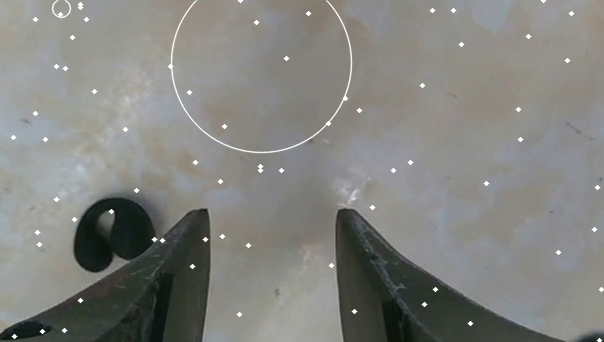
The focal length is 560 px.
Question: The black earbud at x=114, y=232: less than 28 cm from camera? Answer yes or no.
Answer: yes

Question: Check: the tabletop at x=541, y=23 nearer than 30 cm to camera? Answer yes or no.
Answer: yes

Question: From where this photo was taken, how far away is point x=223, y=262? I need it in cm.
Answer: around 19.4 cm

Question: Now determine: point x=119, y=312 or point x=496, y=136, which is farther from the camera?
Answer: point x=496, y=136

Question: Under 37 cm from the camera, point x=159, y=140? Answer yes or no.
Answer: yes

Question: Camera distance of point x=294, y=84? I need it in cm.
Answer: around 18.3 cm

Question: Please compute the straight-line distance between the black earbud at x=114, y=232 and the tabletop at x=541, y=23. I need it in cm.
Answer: around 15.7 cm

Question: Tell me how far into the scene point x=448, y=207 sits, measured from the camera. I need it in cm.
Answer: around 19.7 cm

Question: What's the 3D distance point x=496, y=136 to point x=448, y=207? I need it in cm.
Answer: around 2.9 cm

